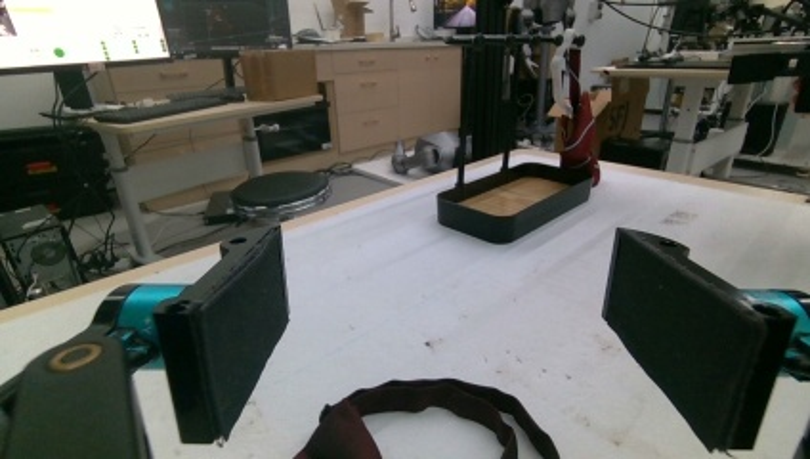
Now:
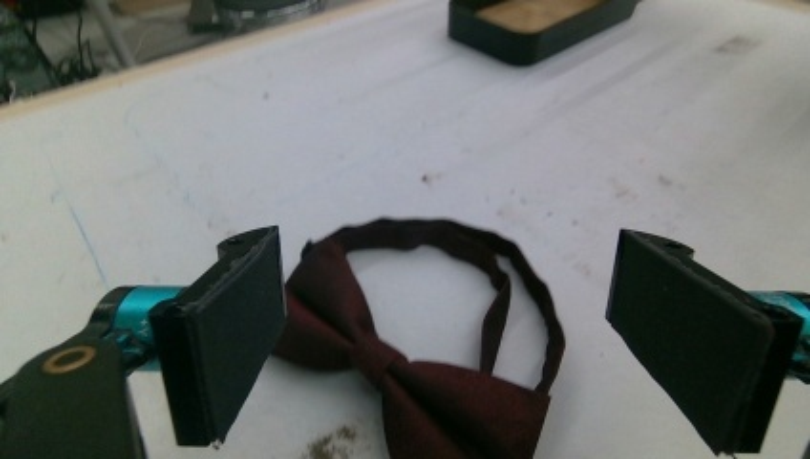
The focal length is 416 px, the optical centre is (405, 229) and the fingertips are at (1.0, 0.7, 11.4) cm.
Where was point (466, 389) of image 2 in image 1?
out of view
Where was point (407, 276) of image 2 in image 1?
[419, 437]
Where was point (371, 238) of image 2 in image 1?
[383, 400]
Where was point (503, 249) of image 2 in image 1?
[505, 405]
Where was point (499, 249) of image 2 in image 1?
[501, 405]
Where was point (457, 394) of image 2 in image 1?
out of view
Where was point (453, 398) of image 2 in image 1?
out of view
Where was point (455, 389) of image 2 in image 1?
out of view
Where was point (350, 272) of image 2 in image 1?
[367, 432]
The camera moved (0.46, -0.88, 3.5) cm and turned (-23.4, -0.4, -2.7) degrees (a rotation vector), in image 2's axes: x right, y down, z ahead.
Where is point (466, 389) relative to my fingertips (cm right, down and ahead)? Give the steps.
Match in image 1: out of view, so can't triangulate
Depth by eye ~ 14.0 cm
Right of the camera = (x - centre x) * depth / focal length = (466 - 405) * 14.0 / 416 = 2.1 cm
Down from the camera = (y - centre y) * depth / focal length = (389 - 229) * 14.0 / 416 = 5.4 cm
From the fingertips = (right, down, depth) - fingertips = (2.1, 5.4, 14.0) - (1.0, 0.7, 11.4) = (1.1, 4.7, 2.6) cm
Between the fingers? no
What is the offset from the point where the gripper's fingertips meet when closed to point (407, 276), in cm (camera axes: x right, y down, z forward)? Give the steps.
Match in image 1: (419, 437)
Lens distortion: small
Corrected for the turn = (419, 437) rotated by (23.4, 0.4, 2.7) degrees = (415, 253)
Disparity in y = 253 - 276 = -23 px
Pixels from centre = 253 - 229 = 24 px
Depth = (focal length * move down - pixels from centre * move ahead) / disparity = (416 * (-0.88) - 24 * 3.5) / (-23) = (-366.08 - 84) / (-23) = -450.08 / (-23) = 19.6 cm
Right of the camera = (x - centre x) * depth / focal length = (407 - 405) * 19.6 / 416 = 0.1 cm
Down from the camera = (y - centre y) * depth / focal length = (276 - 229) * 19.6 / 416 = 2.2 cm
From the fingertips = (right, down, depth) - fingertips = (0.1, 2.2, 19.6) - (1.0, 0.7, 11.4) = (-0.9, 1.5, 8.2) cm
Between the fingers? no
